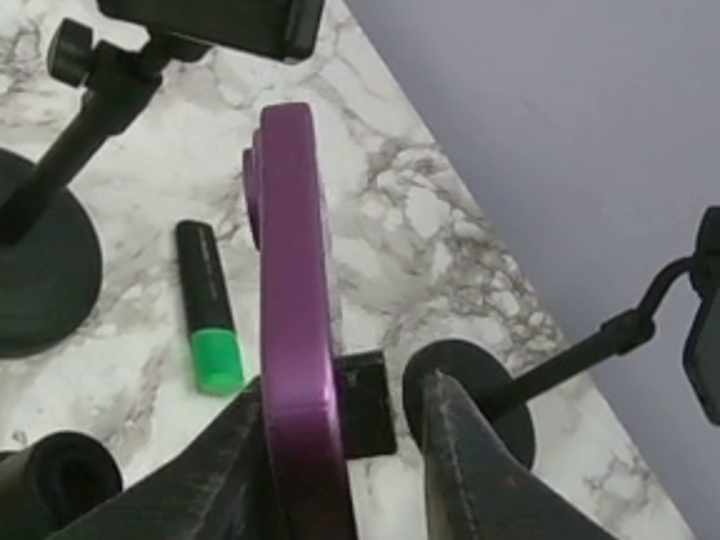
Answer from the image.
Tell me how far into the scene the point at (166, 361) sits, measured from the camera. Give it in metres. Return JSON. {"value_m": 0.522}
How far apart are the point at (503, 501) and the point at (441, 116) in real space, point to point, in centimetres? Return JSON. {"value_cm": 76.4}
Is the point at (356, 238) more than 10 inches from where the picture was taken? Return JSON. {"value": true}
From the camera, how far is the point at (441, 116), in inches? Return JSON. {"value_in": 33.1}
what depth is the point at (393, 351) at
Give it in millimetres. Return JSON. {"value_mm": 647}
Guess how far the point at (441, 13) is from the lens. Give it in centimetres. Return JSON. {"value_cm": 81.7}
